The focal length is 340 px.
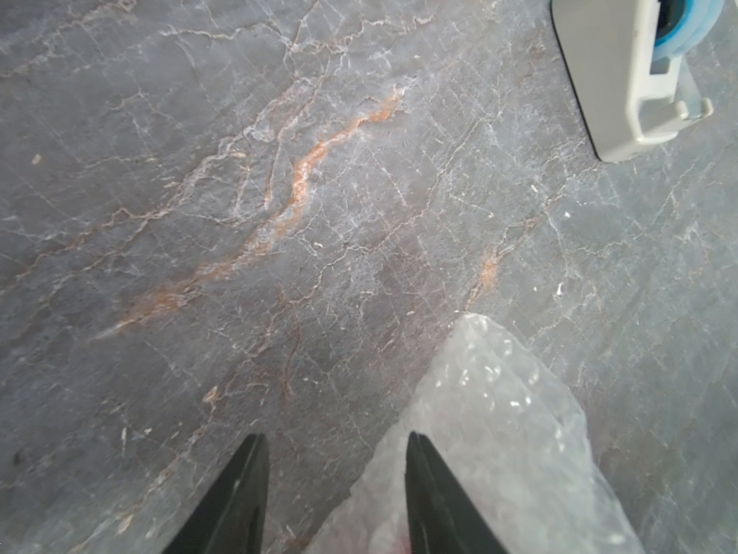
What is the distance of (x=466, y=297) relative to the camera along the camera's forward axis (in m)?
0.18

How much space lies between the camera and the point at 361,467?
0.15 metres

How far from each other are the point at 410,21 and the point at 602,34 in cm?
13.6

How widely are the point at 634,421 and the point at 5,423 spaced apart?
1.029 ft

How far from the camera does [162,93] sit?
0.12 metres

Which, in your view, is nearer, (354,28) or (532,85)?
(354,28)

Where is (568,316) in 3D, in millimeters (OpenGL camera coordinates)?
(117, -22, -217)

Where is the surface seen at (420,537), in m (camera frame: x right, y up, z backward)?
(0.012, -0.060, -0.085)

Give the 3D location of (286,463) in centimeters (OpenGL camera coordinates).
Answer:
(-3.4, -7.0, -13.3)

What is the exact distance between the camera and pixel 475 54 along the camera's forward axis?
0.21 m

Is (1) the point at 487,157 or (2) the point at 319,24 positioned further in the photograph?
(1) the point at 487,157

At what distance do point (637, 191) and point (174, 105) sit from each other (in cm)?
30.6

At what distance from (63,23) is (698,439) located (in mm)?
411

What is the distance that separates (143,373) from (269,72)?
0.13 meters

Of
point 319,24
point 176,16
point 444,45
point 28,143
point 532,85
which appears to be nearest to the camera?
point 28,143

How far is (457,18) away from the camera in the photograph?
206 millimetres

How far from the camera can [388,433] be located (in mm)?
154

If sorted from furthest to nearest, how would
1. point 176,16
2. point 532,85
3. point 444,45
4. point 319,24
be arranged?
point 532,85 > point 444,45 > point 319,24 > point 176,16

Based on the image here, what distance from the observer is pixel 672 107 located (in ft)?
0.74

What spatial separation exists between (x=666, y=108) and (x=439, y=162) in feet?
0.51

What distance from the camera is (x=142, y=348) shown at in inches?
4.52

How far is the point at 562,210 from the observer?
22.7cm

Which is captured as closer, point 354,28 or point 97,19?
point 97,19
